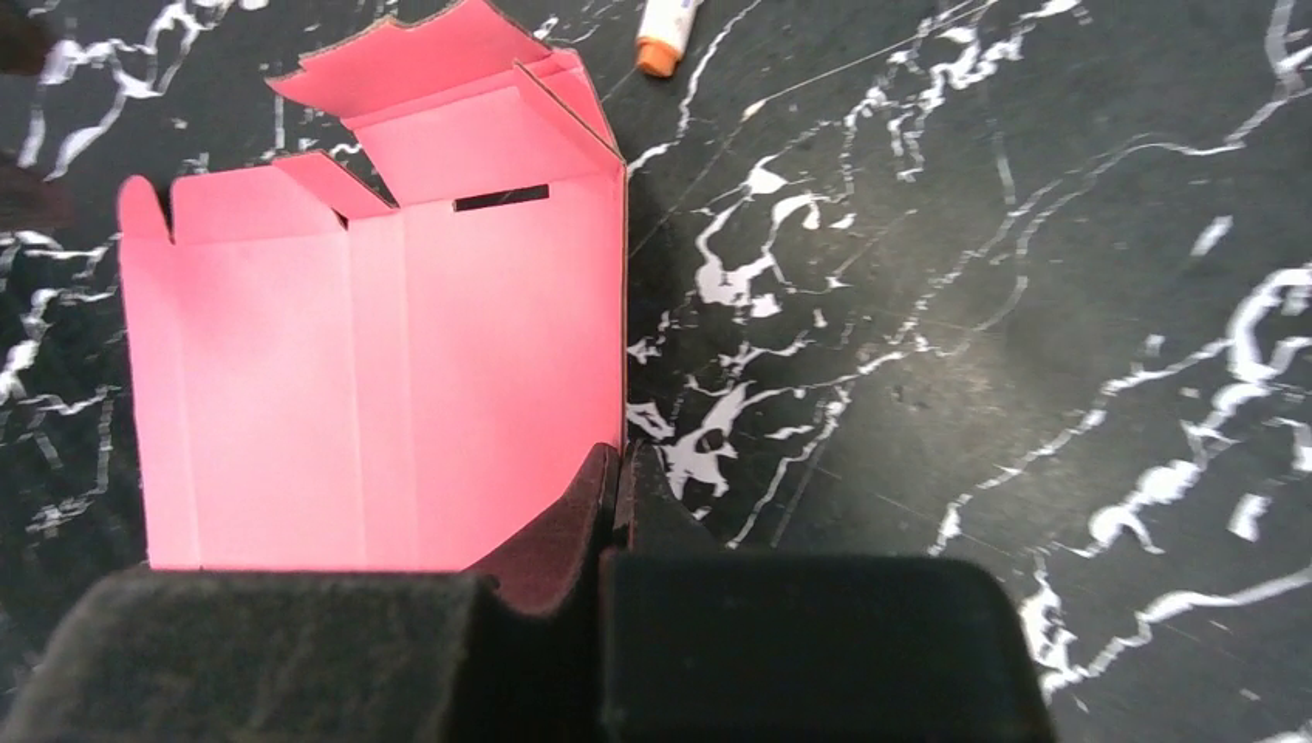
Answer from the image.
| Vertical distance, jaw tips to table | 4.9 cm |
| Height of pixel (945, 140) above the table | 0.0 cm |
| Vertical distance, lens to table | 18.9 cm |
